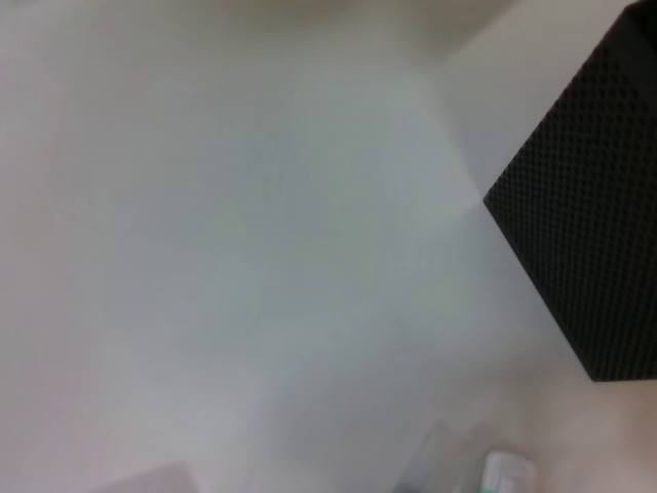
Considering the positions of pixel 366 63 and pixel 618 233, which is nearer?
pixel 618 233

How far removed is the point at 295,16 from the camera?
23.5 cm

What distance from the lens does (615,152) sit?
136 millimetres

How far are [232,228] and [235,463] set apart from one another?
78 mm

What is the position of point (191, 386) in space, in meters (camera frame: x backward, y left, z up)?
(-0.206, 0.047, -0.046)

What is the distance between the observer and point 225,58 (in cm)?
23.2

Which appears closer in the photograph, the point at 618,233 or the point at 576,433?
the point at 618,233

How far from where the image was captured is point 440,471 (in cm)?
19.9

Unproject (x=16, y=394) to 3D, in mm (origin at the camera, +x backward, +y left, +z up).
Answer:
(-205, 104, -48)

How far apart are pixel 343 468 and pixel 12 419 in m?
0.108

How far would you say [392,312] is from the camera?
0.691ft

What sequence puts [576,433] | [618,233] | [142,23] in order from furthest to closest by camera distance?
[142,23], [576,433], [618,233]

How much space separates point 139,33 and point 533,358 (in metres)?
0.183

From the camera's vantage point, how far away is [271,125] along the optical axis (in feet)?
0.741

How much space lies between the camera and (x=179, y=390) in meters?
0.205

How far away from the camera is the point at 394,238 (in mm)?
216

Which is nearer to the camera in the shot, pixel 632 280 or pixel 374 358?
pixel 632 280

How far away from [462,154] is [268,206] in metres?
0.072

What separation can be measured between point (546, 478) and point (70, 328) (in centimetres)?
16.3

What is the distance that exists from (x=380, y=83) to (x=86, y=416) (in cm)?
15.3

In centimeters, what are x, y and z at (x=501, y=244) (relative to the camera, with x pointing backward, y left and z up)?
(-21.6, -5.7, 0.1)

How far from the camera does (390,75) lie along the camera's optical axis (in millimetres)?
230

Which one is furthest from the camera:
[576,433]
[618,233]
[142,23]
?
[142,23]
